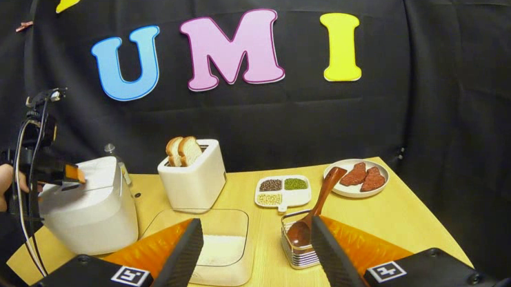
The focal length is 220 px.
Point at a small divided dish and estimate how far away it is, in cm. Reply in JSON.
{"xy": [282, 192], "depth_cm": 60.1}
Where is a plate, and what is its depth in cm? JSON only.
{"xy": [346, 191], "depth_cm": 53.1}
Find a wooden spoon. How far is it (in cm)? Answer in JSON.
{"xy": [300, 229], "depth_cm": 36.6}
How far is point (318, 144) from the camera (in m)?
0.861
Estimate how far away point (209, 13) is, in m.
0.728
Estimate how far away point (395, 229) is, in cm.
37.0
